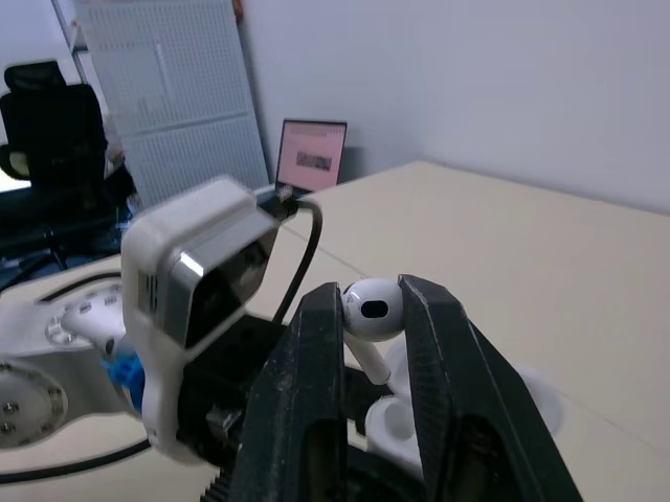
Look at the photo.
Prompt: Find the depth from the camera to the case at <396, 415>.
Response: About 11.8 centimetres.

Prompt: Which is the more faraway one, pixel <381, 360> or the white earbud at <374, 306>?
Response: Pixel <381, 360>.

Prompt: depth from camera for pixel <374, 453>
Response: About 11.7 centimetres.

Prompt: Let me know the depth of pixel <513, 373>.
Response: About 6.6 centimetres.

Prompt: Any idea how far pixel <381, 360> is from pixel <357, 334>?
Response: About 2.8 centimetres.

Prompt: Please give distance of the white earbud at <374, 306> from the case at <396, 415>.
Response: About 4.1 centimetres.

